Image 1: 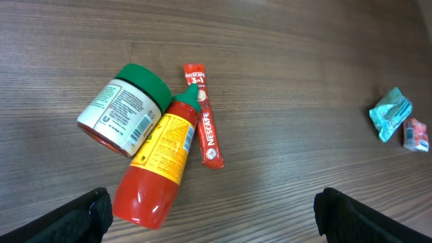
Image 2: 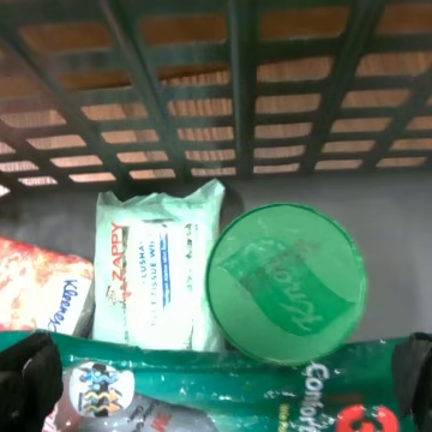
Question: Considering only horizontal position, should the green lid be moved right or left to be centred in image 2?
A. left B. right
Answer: A

